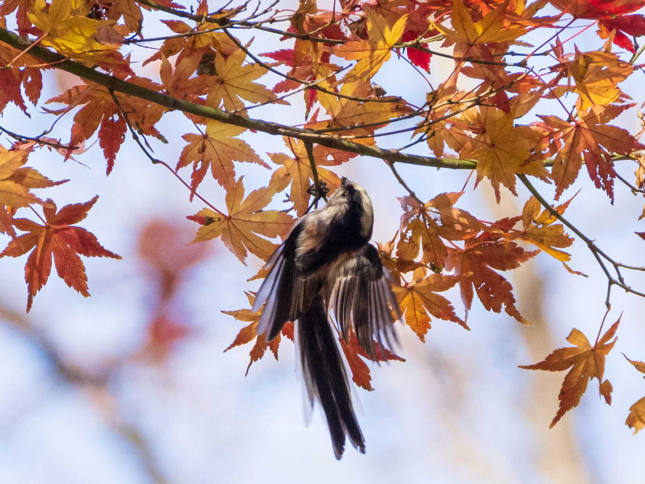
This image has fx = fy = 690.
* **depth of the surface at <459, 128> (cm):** 33
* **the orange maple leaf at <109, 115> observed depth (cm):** 32
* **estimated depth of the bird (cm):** 34
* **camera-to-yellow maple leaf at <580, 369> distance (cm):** 35
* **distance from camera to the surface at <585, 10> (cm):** 28
